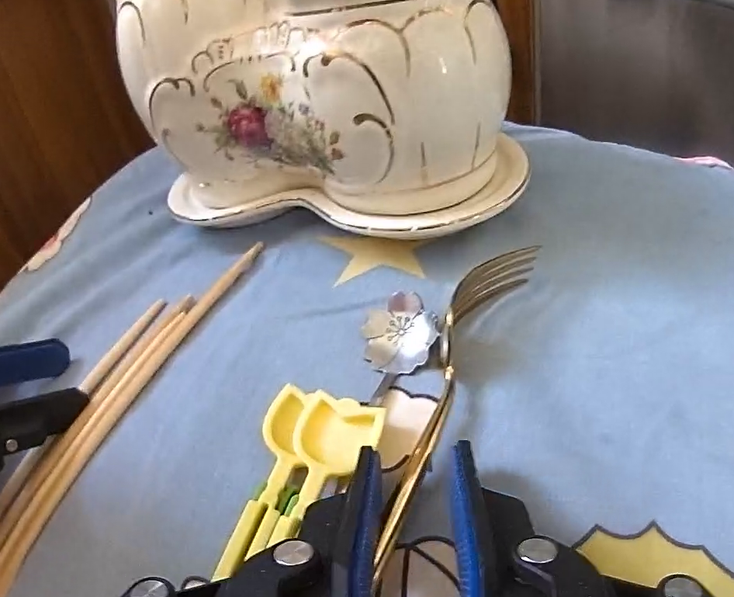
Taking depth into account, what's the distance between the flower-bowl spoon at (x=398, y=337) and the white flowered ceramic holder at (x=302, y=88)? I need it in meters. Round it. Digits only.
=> 0.09
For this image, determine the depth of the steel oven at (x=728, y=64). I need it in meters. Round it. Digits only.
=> 0.27
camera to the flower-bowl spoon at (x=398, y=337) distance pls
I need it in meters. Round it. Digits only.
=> 0.16
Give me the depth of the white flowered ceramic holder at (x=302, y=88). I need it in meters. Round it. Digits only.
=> 0.15
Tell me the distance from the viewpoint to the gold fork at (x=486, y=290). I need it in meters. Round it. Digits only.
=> 0.17
